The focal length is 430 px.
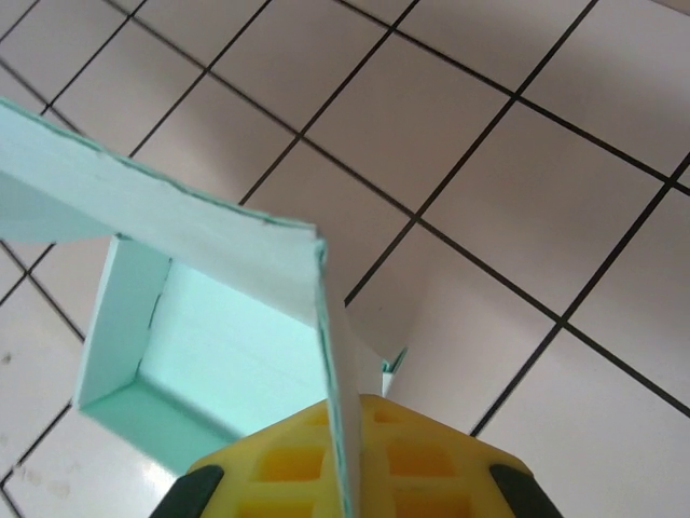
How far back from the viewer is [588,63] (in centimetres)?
26.1

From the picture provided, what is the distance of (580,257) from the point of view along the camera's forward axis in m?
0.235

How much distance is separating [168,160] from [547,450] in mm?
302

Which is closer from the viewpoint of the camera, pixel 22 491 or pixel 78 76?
pixel 22 491

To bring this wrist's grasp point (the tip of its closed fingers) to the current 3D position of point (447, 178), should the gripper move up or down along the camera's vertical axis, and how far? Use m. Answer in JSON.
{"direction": "up", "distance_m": 0.087}

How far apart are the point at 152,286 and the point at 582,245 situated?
24.6 cm

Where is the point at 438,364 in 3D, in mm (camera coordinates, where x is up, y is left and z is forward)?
(-56, -52, 237)

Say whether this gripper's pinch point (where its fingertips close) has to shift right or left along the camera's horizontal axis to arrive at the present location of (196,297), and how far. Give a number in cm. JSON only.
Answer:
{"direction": "left", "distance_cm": 8.9}

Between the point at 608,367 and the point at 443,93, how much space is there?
189mm

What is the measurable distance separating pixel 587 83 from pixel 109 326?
314 millimetres

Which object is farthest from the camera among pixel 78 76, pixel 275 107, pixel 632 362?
pixel 78 76

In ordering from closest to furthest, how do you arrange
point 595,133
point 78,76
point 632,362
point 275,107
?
point 632,362, point 595,133, point 275,107, point 78,76

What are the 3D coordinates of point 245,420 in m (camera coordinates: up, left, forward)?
(-0.092, 0.058, 0.249)

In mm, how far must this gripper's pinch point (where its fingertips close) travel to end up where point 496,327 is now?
164

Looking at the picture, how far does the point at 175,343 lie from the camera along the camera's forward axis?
258 millimetres

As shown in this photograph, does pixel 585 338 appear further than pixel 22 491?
No

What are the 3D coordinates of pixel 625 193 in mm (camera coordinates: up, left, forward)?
(39, -158, 238)

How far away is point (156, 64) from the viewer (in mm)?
334

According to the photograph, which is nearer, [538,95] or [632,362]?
[632,362]

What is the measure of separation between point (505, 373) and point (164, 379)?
0.201 meters

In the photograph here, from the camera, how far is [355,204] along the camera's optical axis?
27.0 cm

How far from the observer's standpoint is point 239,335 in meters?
0.247

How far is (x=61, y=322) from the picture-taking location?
294mm

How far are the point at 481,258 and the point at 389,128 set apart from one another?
0.339 feet

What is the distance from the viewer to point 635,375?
21.6 cm

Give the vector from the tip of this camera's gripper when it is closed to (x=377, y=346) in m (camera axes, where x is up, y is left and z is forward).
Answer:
(-0.013, -0.017, 0.152)

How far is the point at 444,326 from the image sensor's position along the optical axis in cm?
24.1
